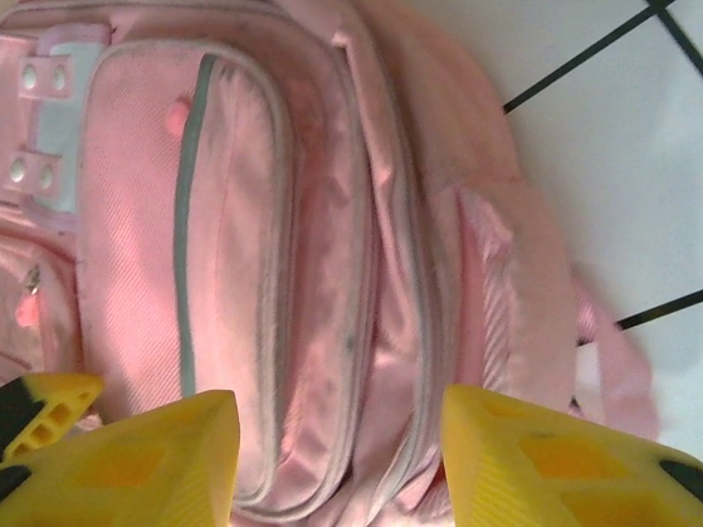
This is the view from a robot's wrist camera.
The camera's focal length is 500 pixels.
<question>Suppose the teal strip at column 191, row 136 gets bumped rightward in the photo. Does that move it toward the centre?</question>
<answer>Yes</answer>
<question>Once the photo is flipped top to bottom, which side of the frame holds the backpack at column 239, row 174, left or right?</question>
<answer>Left</answer>
